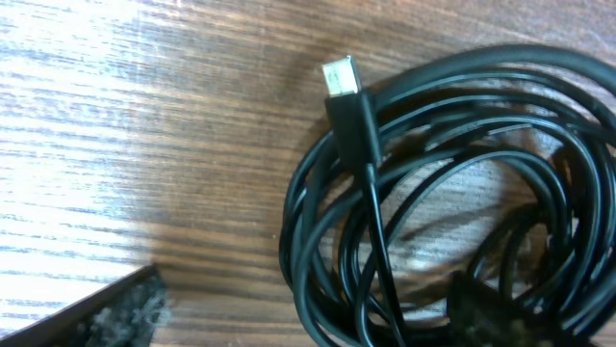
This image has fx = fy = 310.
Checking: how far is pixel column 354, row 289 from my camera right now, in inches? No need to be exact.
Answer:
4 inches
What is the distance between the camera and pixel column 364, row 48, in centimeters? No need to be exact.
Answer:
9 centimeters
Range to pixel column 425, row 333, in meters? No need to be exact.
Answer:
0.11 meters
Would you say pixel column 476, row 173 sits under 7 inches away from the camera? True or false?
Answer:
true
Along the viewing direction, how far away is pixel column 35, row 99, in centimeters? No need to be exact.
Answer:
8 centimeters
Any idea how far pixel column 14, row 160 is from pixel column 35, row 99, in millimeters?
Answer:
17 millimeters
